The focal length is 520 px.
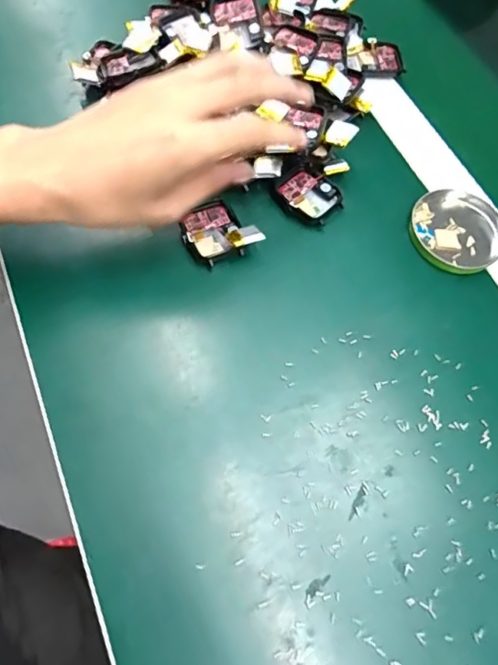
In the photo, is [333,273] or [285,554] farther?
[333,273]

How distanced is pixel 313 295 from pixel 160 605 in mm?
191

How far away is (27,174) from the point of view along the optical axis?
0.261 meters

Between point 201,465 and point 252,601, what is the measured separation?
0.070m

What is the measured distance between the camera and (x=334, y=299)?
1.099 feet

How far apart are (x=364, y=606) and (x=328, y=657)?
0.029 metres

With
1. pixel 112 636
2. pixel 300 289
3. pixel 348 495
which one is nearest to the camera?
pixel 112 636

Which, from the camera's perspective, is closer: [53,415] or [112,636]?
[112,636]

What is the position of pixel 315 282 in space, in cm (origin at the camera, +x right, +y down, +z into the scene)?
(4.4, -3.4, 33.9)

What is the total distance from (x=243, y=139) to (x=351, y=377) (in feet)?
0.499

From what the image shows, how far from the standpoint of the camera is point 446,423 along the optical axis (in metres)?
0.307

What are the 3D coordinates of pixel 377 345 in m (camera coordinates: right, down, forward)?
(0.081, 0.007, 0.324)

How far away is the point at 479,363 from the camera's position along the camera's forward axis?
1.059 feet

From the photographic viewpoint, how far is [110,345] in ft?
1.023

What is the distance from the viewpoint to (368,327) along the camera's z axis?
329 mm

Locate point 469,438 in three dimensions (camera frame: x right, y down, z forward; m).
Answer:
(0.128, 0.061, 0.305)

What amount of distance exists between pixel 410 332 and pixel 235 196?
15.2cm

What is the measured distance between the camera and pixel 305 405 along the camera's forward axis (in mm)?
307

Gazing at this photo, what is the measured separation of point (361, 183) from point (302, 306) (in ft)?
0.374

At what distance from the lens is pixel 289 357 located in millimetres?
318

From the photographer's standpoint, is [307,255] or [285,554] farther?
[307,255]

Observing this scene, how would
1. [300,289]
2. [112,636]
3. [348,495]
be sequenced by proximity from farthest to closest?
[300,289] → [348,495] → [112,636]

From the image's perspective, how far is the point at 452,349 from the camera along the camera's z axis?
1.068 ft
